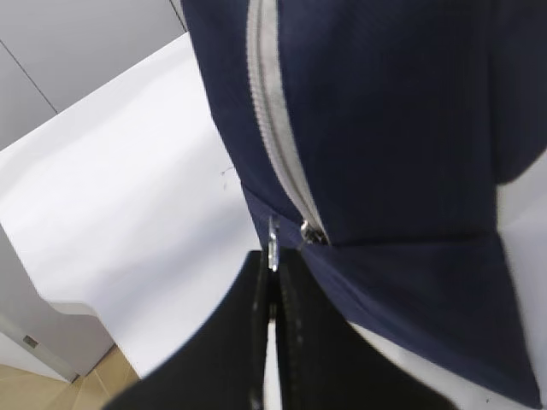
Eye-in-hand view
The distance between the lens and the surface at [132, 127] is 0.508 m.
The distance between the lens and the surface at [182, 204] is 0.349 m.
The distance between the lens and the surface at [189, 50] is 0.656 m.
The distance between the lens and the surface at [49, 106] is 1.016 m.
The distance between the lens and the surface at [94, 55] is 1.060 m.
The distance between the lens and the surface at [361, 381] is 0.062 m.
